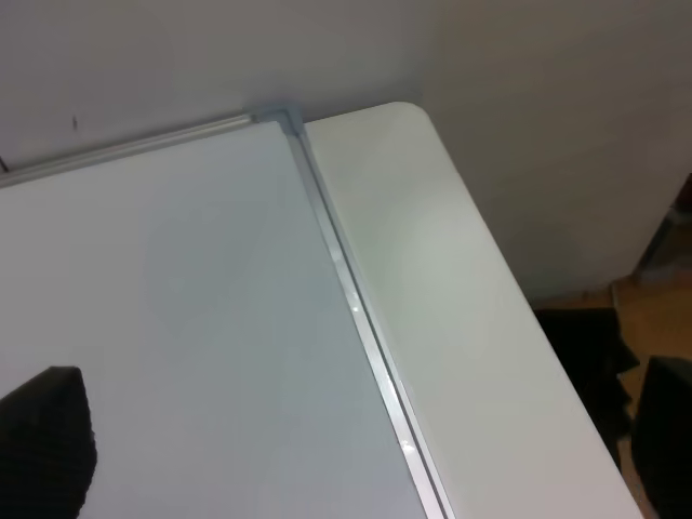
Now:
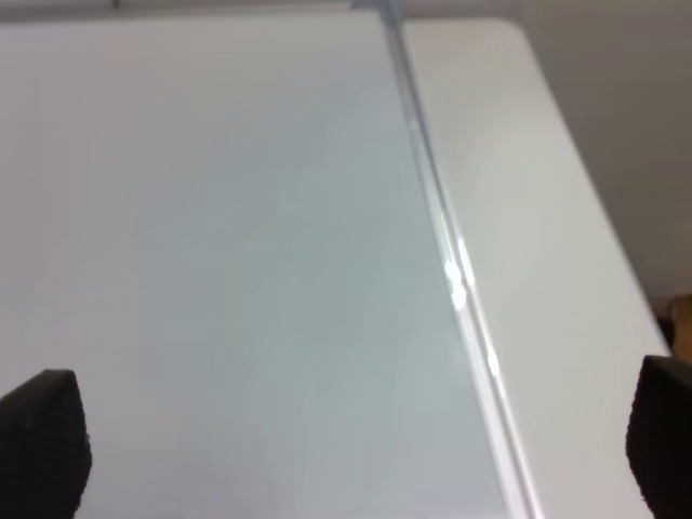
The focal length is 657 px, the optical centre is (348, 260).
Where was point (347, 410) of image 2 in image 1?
out of view
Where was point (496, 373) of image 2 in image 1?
out of view
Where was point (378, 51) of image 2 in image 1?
[287, 165]
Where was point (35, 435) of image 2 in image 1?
on the gripper
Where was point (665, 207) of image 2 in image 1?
[596, 213]
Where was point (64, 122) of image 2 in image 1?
out of view
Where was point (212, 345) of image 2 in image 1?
out of view
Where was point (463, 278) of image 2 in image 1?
[422, 429]
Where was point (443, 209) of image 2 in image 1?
[387, 348]
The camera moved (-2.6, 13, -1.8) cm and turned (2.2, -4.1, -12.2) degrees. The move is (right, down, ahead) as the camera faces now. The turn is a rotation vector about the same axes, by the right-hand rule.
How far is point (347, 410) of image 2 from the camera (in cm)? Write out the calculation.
Same point in image 1: out of view, so can't triangulate
Estimated depth ≈ 39.2 cm
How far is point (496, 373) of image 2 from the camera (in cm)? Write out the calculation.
Same point in image 1: out of view, so can't triangulate
Estimated depth ≈ 41.2 cm
